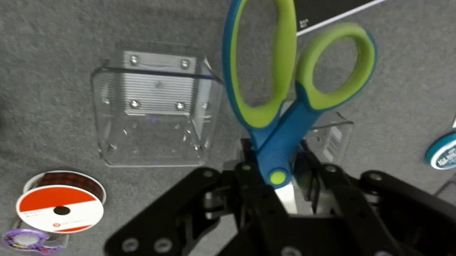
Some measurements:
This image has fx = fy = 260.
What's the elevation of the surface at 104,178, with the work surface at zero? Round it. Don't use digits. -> zero inches
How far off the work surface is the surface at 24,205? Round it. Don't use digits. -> one inch
